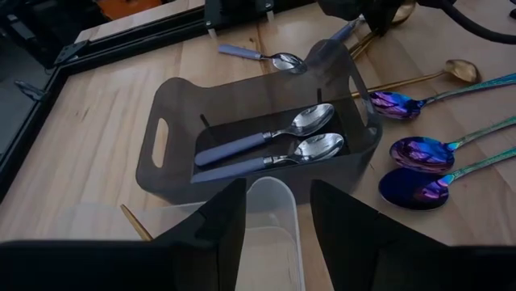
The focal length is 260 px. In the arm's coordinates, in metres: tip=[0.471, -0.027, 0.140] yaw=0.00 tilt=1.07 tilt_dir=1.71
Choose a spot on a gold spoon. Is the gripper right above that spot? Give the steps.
Gold spoon: pixel (461, 68)
Going straight down, the gripper lands at: (315, 277)
Gap right in the picture ~ 0.187 m
Gap up in the picture ~ 0.191 m
Picture right, in the arm's axes = (cos(yaw), sin(yaw)) = (cos(0.00), sin(0.00)) = (1.000, 0.000)
Picture up, in the arm's axes = (-sin(yaw), cos(yaw)) = (0.000, 1.000)
Move = gap right * picture right + gap up * picture up = 0.187 * (1.000, 0.000) + 0.191 * (0.000, 1.000) = (0.187, 0.191) m
New position = tip + move = (0.471, -0.027) + (0.187, 0.191) = (0.658, 0.164) m
Length of the move = sqrt(0.187**2 + 0.191**2) = 0.267 m
Lined up (within 0.02 m)? 0.267 >= 0.02, so no
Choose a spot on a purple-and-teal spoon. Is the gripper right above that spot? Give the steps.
Purple-and-teal spoon: pixel (423, 154)
Going straight down, the gripper lands at: (315, 277)
Gap right in the picture ~ 0.107 m
Gap up in the picture ~ 0.084 m
Picture right, in the arm's axes = (cos(yaw), sin(yaw)) = (cos(0.00), sin(0.00)) = (1.000, 0.000)
Picture up, in the arm's axes = (-sin(yaw), cos(yaw)) = (0.000, 1.000)
Move = gap right * picture right + gap up * picture up = 0.107 * (1.000, 0.000) + 0.084 * (0.000, 1.000) = (0.107, 0.084) m
New position = tip + move = (0.471, -0.027) + (0.107, 0.084) = (0.578, 0.057) m
Length of the move = sqrt(0.107**2 + 0.084**2) = 0.136 m
Lined up (within 0.02 m)? 0.136 >= 0.02, so no
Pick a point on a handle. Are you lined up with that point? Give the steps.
Handle: pixel (253, 165)
Going straight down, the gripper lands at: (315, 277)
Gap right in the picture ~ -0.047 m
Gap up in the picture ~ 0.107 m
Picture right, in the arm's axes = (cos(yaw), sin(yaw)) = (cos(0.00), sin(0.00)) = (1.000, 0.000)
Picture up, in the arm's axes = (-sin(yaw), cos(yaw)) = (0.000, 1.000)
Move = gap right * picture right + gap up * picture up = -0.047 * (1.000, 0.000) + 0.107 * (0.000, 1.000) = (-0.047, 0.107) m
New position = tip + move = (0.471, -0.027) + (-0.047, 0.107) = (0.424, 0.080) m
Length of the move = sqrt((-0.047)**2 + 0.107**2) = 0.117 m
Lined up (within 0.02 m)? 0.117 >= 0.02, so no
